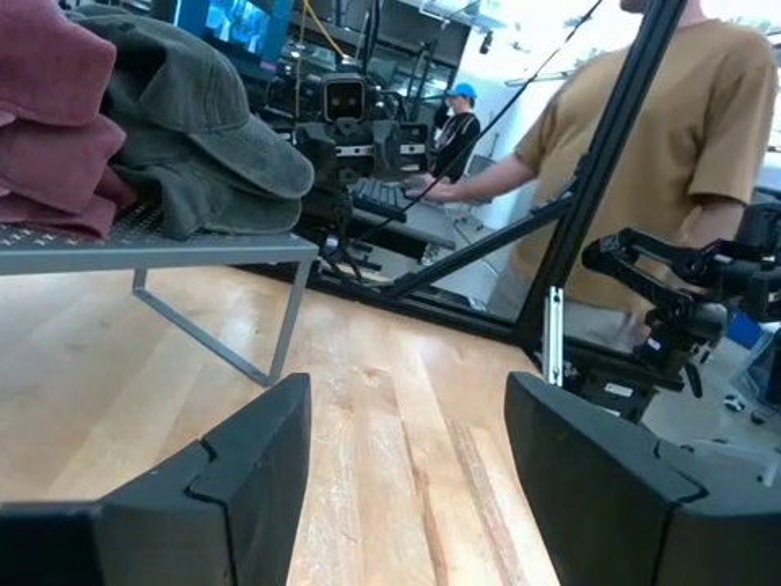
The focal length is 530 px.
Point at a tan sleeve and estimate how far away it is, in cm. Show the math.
Position in the image: (741, 108)
Edges: (721, 195), (754, 57)
Size in the image = sqrt((754 - 721)**2 + (195 - 57)**2) = 142 px
Actual size ~ 20.2 cm
Depth = focal length * actual size / size in the image = 530 * 20.2 / 142 = 75.4 cm
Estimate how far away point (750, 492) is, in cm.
6.0
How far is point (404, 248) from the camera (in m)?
1.189
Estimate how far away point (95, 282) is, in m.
0.565
